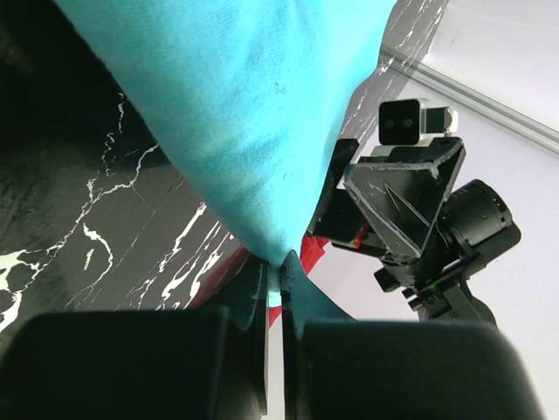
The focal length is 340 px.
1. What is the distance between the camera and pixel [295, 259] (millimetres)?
It's roughly 127 mm from the lens.
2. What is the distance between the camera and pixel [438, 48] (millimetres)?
It's roughly 646 mm from the lens.
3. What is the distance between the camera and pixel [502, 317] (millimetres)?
It's roughly 629 mm from the lens.
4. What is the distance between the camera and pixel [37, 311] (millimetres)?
It's roughly 130 mm from the lens.
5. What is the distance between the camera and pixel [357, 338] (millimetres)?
It's roughly 32 mm from the lens.
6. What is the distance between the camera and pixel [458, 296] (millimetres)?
It's roughly 299 mm from the lens.
